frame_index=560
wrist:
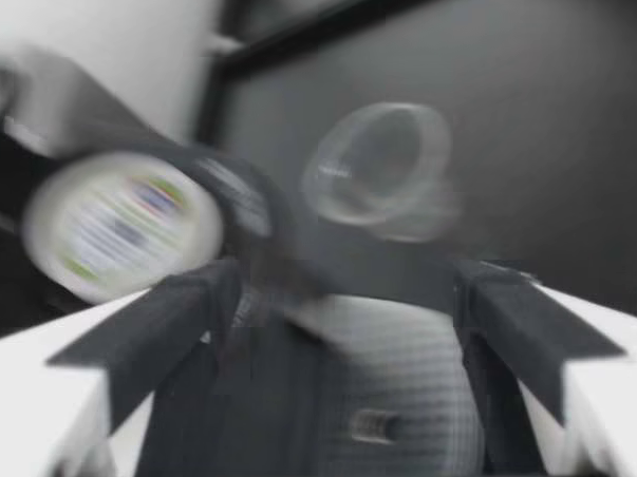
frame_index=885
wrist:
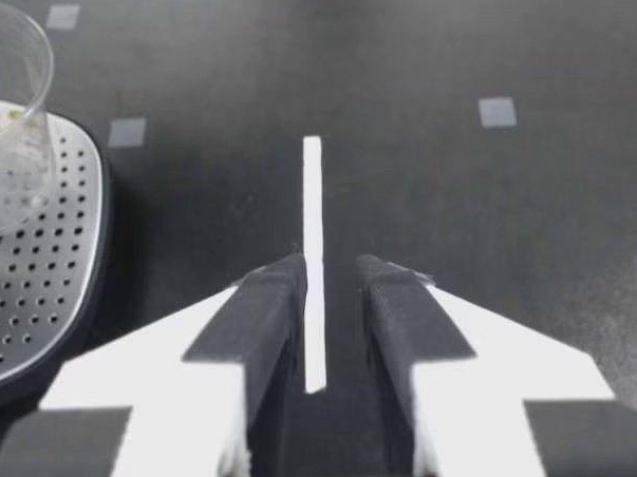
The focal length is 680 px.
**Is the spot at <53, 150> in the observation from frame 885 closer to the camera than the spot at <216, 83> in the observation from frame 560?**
Yes

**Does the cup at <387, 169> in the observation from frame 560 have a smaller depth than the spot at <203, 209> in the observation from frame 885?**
No

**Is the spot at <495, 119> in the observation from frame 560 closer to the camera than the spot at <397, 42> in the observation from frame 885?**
No

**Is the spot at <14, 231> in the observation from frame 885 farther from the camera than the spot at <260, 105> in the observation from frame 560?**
No

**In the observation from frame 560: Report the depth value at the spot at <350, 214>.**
459 mm

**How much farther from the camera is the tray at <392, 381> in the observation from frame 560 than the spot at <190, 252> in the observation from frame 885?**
58 mm

